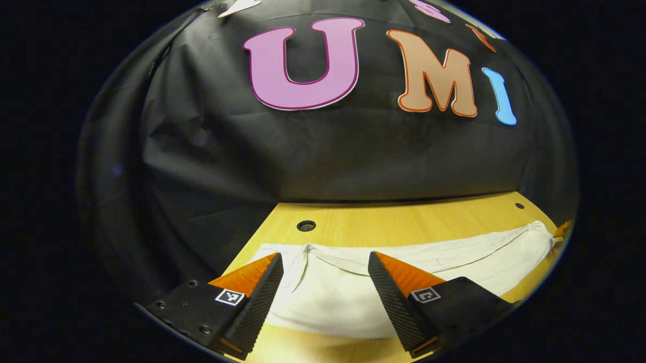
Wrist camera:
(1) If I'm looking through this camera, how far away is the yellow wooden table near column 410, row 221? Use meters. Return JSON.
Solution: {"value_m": 0.423}
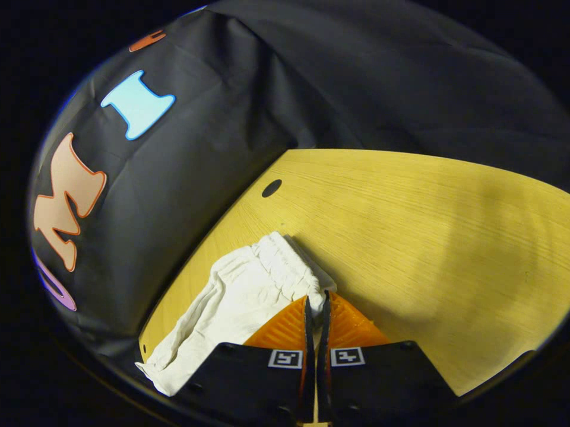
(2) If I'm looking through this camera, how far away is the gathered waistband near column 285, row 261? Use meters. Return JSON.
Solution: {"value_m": 0.185}
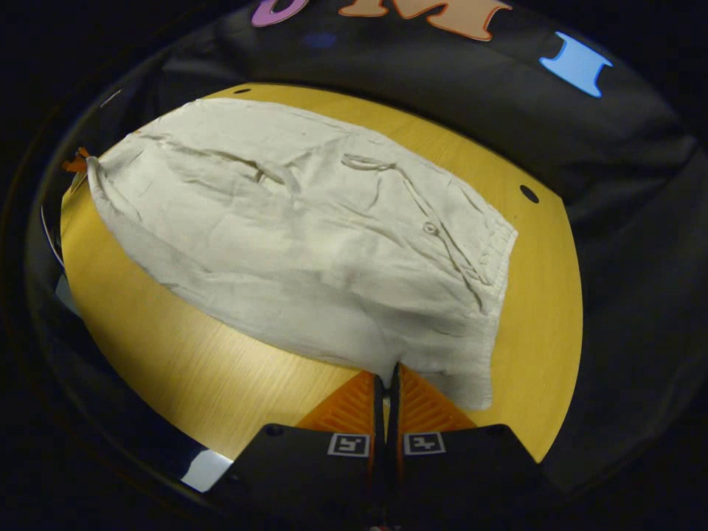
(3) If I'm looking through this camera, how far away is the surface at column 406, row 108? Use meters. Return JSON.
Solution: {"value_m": 0.498}
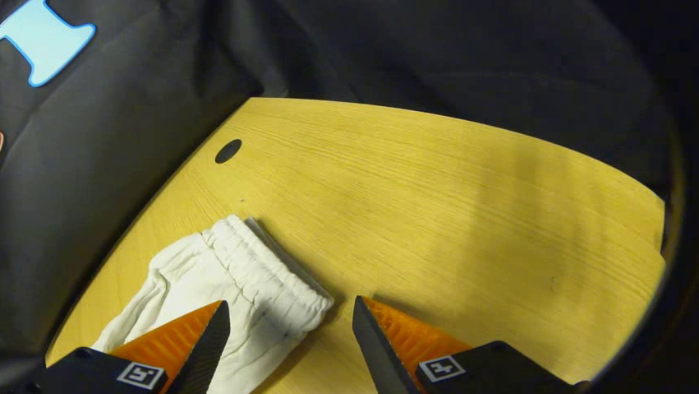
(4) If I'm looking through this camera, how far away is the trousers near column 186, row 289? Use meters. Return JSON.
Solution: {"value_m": 0.199}
